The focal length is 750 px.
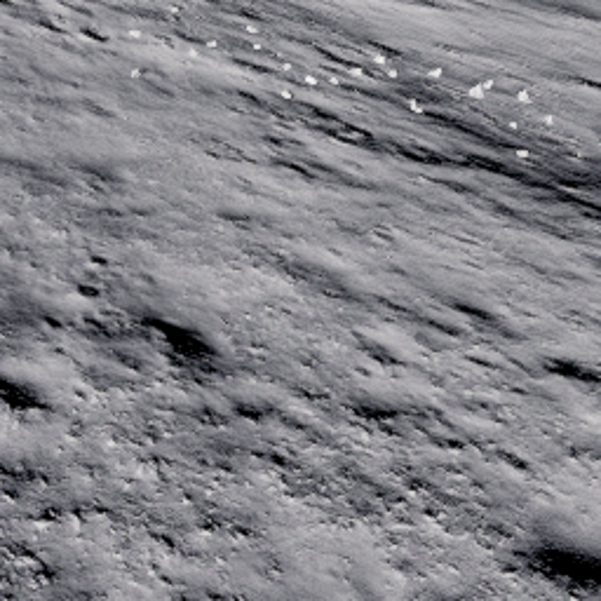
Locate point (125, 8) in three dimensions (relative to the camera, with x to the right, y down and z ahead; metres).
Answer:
(-4.65, -7.77, 18.97)

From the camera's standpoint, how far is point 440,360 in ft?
30.2

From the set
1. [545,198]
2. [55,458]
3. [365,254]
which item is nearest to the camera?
[55,458]

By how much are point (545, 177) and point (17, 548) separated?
12.6m

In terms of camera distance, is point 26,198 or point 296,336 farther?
point 26,198

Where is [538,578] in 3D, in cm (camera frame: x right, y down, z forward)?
(199, 234, 685)

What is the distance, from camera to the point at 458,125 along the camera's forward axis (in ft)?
55.2

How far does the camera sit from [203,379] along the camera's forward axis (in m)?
7.87

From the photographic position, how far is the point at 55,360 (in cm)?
753

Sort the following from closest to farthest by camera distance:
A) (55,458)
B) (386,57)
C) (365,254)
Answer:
(55,458) < (365,254) < (386,57)

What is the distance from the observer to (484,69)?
21688mm

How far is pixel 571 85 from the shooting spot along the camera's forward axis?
874 inches

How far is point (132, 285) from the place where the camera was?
29.4 ft

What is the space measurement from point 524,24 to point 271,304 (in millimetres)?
23883

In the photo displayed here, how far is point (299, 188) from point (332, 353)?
427 cm

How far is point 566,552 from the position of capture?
7.19 meters

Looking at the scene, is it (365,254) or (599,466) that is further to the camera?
(365,254)

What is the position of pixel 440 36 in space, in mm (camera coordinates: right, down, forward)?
(4413, -8567, 24124)

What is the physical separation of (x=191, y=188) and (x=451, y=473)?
5984mm

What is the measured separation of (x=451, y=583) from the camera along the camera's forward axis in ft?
21.5

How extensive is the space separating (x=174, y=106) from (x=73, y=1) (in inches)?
271

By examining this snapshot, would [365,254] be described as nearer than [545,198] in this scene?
Yes

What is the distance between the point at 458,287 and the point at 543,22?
23369mm
